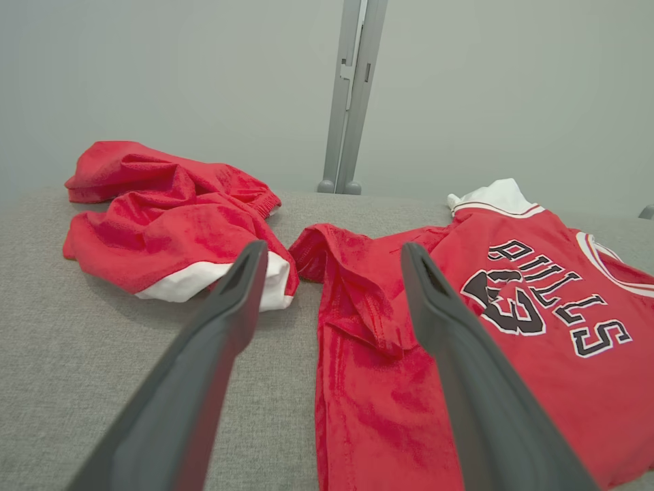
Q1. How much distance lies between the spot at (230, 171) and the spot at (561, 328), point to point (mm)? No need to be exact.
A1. 359

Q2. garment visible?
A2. yes

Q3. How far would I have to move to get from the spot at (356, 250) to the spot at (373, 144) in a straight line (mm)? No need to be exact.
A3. 536

